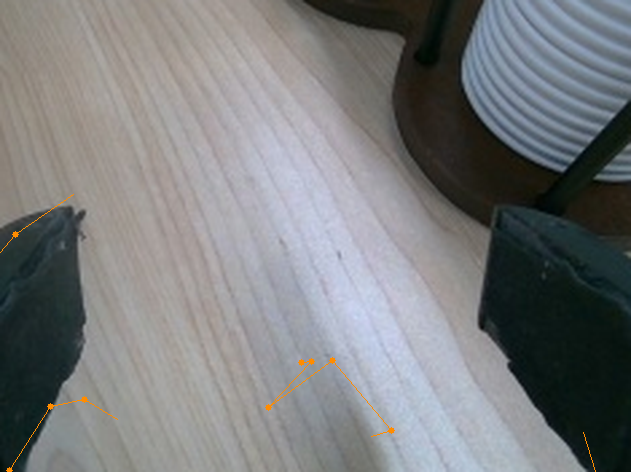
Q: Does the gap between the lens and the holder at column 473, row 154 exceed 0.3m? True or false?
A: false
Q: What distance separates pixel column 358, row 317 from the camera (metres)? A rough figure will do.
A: 0.17
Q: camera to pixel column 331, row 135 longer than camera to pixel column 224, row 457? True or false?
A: true
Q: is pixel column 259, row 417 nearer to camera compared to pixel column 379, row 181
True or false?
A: true
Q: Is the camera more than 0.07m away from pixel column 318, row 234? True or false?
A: true
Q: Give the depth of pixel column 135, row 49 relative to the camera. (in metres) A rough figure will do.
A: 0.21
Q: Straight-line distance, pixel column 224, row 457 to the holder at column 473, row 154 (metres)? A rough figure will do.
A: 0.12
